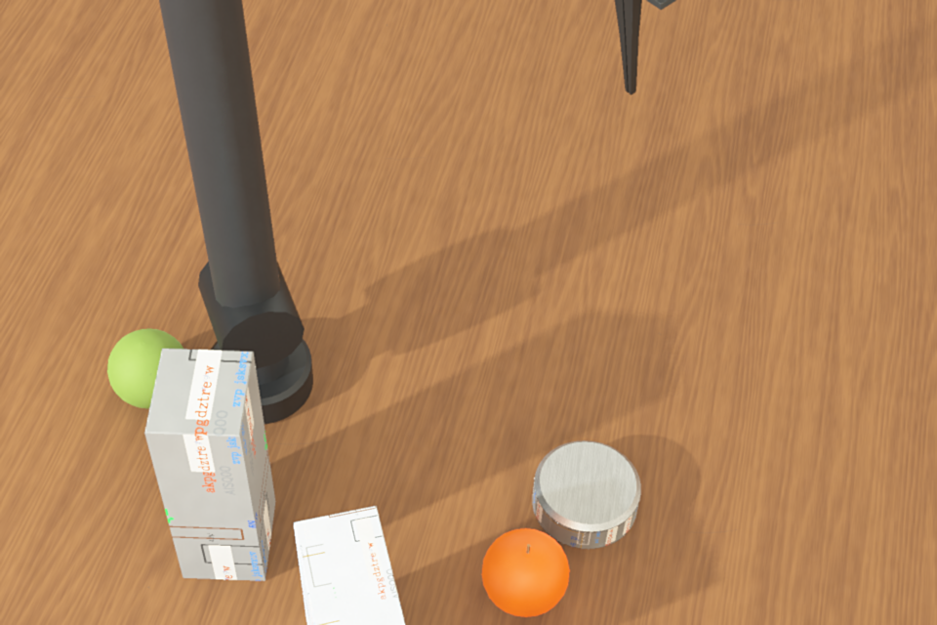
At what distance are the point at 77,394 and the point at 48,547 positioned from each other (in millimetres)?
149

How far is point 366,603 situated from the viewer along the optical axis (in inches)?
37.00

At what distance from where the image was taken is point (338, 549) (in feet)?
3.165

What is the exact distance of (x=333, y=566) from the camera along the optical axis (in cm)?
95.6

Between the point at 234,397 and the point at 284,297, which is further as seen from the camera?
the point at 284,297

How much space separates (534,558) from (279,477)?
0.236 meters

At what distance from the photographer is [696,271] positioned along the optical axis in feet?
4.334

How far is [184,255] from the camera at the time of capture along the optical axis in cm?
131.8

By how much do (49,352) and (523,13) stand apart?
0.637m

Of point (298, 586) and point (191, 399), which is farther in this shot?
point (298, 586)

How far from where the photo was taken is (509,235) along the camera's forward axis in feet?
4.408

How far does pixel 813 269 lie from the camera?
1327 millimetres

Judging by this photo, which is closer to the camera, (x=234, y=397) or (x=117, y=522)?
(x=234, y=397)

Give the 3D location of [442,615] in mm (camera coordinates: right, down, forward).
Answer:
(-20, 232, 1093)

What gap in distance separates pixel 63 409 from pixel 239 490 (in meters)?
0.272

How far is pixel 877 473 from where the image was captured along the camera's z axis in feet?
3.890

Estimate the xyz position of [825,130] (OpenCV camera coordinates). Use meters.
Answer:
(0.362, -0.185, 1.446)
